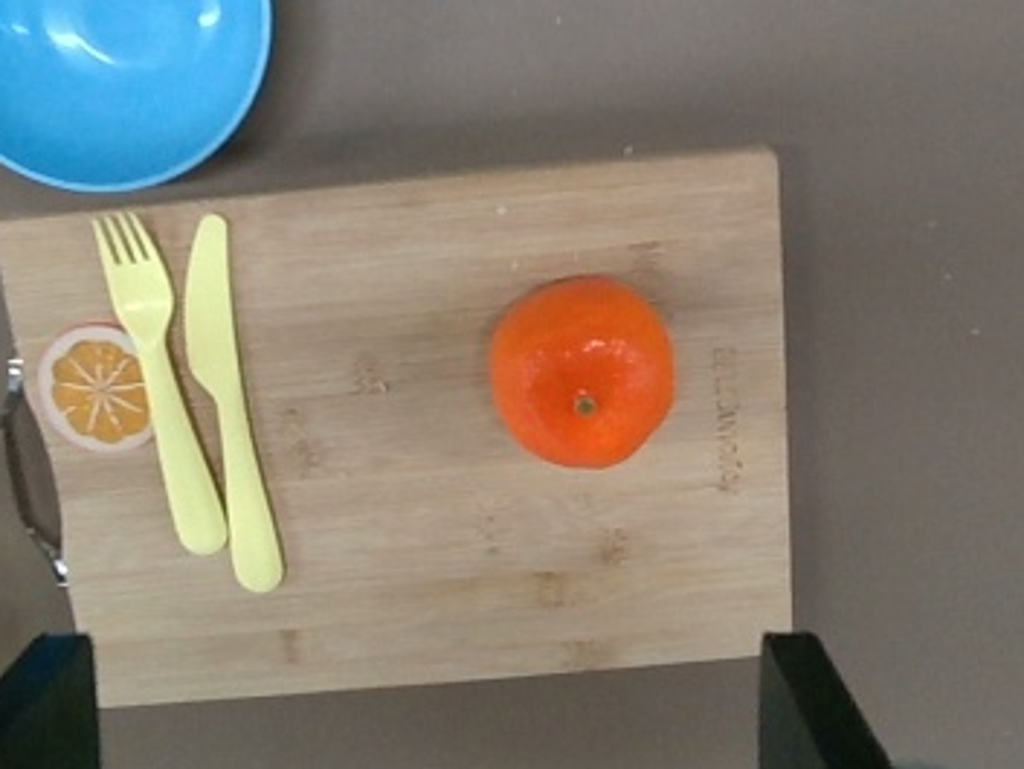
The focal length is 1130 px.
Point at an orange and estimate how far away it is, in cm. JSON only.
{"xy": [581, 364], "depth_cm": 42.5}
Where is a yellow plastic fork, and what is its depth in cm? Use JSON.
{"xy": [140, 291], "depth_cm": 46.8}
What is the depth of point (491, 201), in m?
0.466
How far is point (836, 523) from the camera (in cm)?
51.7
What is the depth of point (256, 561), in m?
0.501
